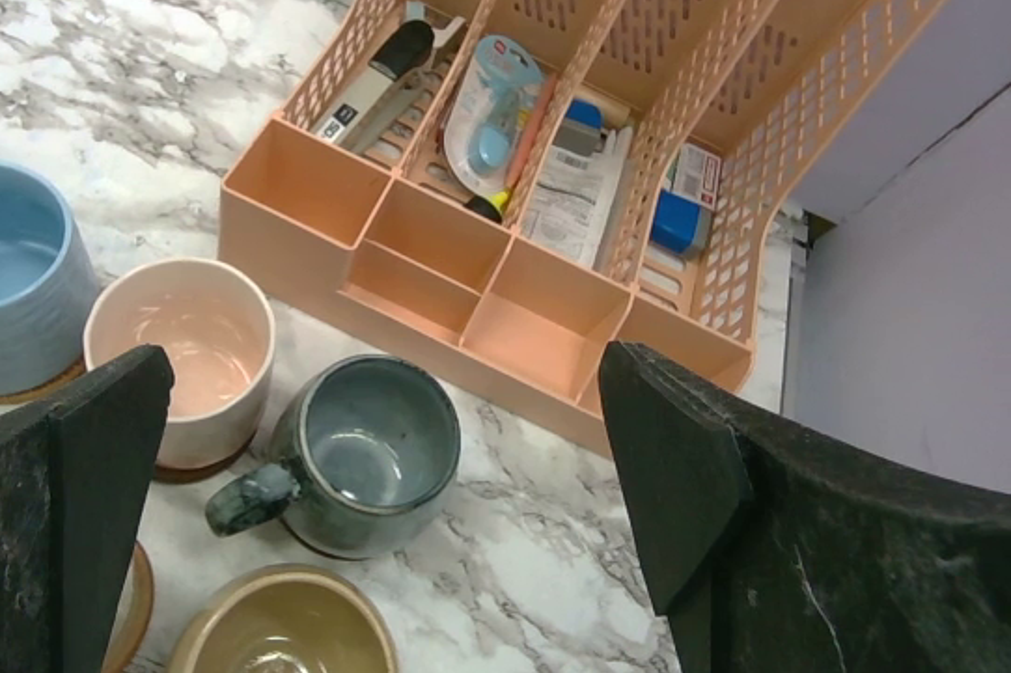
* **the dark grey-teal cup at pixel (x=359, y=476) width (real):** 8.6 centimetres
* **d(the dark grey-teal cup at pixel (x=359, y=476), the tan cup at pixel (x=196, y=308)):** 13.2 centimetres
